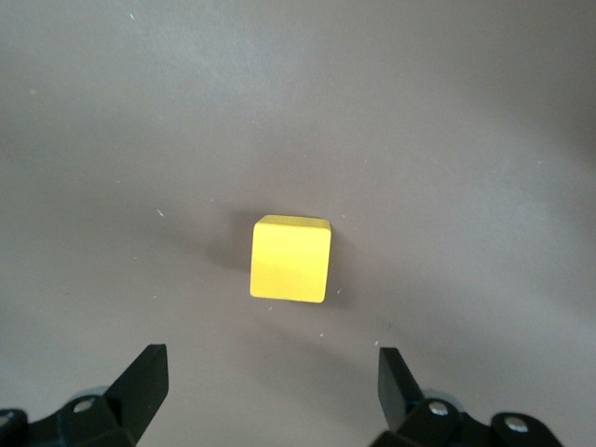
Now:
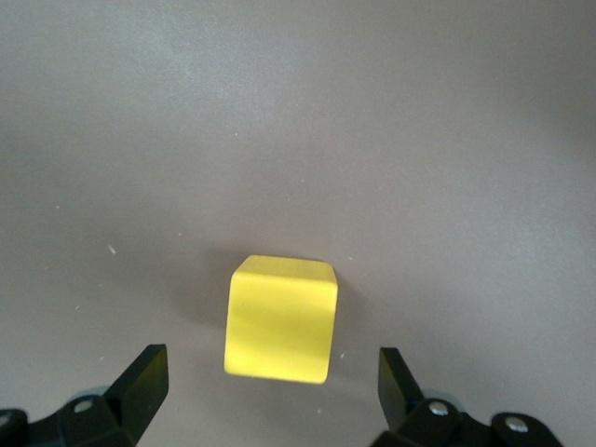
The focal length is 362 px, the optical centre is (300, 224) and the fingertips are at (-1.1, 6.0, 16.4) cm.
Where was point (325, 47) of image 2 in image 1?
[321, 52]
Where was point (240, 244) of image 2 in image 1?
[258, 206]
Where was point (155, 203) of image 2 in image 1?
[192, 176]
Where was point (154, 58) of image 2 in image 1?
[189, 63]
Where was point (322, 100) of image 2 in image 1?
[319, 93]
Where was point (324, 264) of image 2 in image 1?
[323, 221]
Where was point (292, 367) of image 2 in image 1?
[299, 291]
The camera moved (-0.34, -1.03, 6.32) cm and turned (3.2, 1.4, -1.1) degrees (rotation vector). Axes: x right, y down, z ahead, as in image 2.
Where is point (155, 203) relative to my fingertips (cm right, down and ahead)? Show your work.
Match in image 1: (192, 176)
Lens distortion: small
With the camera's turn undone = (192, 176) rotated by (-3.2, -1.4, 1.1) degrees = (184, 194)
Shift in x = 184 - 155 = 29 px
Pixels from centre = 184 - 300 = -116 px
Depth = (focal length · move right - pixels from centre · move ahead) / shift = (362 · (-0.34) - (-116) · 6.32) / 29 = (-123.08 - (-733.12)) / 29 = 610.04 / 29 = 21.0 cm
Right of the camera = (x - centre x) · depth / focal length = (155 - 300) · 21.0 / 362 = -8.4 cm
Down from the camera = (y - centre y) · depth / focal length = (203 - 224) · 21.0 / 362 = -1.2 cm
Offset = (right, down, depth) - fingertips = (-8.4, -1.2, 21.0) - (-1.1, 6.0, 16.4) = (-7.3, -7.2, 4.6) cm
Would closing now pinch that exact spot? no
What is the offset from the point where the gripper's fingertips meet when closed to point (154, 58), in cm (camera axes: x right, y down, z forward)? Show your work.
Match in image 1: (189, 63)
Lens distortion: small
With the camera's turn undone = (189, 63) rotated by (-3.2, -1.4, 1.1) degrees = (185, 83)
Shift in x = 185 - 154 = 31 px
Pixels from centre = 185 - 300 = -115 px
Depth = (focal length · move right - pixels from centre · move ahead) / shift = (362 · (-0.34) - (-115) · 6.32) / 31 = (-123.08 - (-726.8)) / 31 = 603.72 / 31 = 19.5 cm
Right of the camera ≈ -8.0 cm
Down from the camera ≈ -9.1 cm
Offset = (right, down, depth) - fingertips = (-8.0, -9.1, 19.5) - (-1.1, 6.0, 16.4) = (-6.9, -15.1, 3.1) cm
Would closing now pinch that exact spot? no
